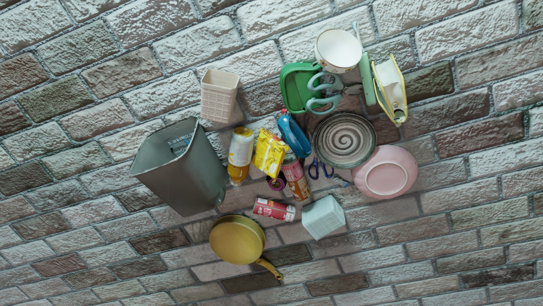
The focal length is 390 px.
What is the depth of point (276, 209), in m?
1.22
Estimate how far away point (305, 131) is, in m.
1.12
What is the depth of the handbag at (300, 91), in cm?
100.8
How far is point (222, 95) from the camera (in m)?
0.98
